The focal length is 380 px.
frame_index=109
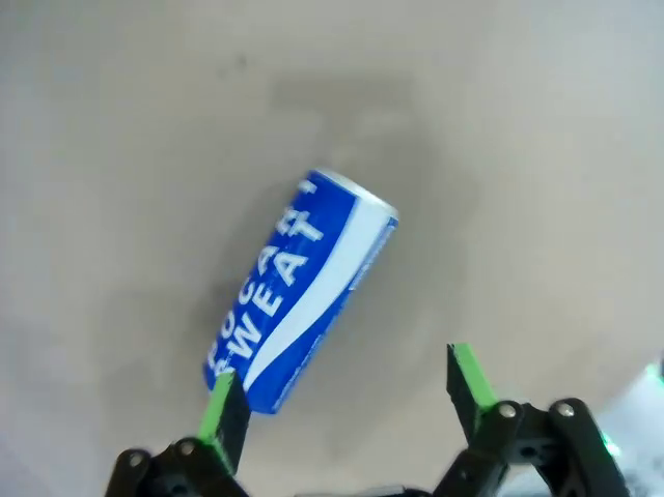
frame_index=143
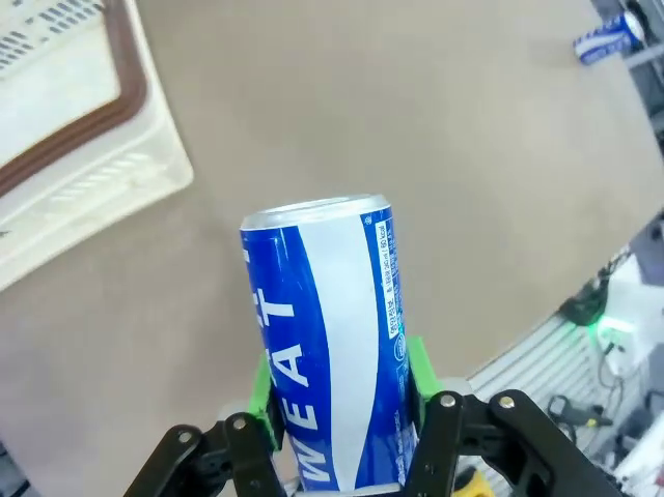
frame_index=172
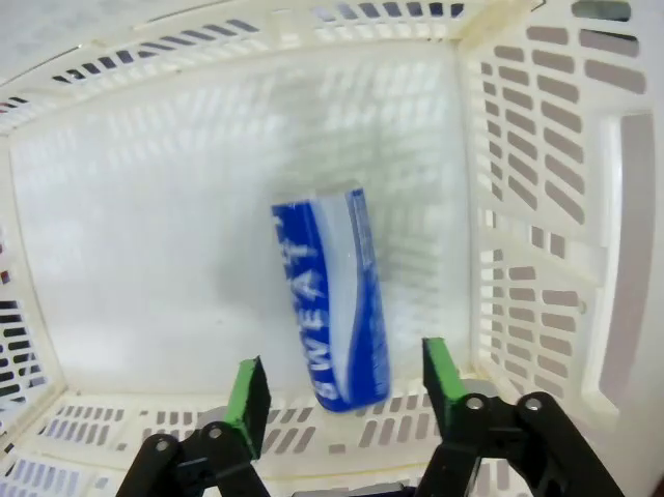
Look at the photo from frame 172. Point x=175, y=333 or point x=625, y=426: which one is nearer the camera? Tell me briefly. Looks like point x=175, y=333.
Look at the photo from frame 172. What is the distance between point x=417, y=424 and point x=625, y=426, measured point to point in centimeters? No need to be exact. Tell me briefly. Close to 33 centimetres.
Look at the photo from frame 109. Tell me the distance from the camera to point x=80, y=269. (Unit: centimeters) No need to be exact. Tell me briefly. 19 centimetres or so.
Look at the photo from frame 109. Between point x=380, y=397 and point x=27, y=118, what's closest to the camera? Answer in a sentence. That's point x=27, y=118.
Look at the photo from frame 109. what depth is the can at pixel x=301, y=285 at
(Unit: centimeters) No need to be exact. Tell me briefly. Estimated at 18 centimetres.
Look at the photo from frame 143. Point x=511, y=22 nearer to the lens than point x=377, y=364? no
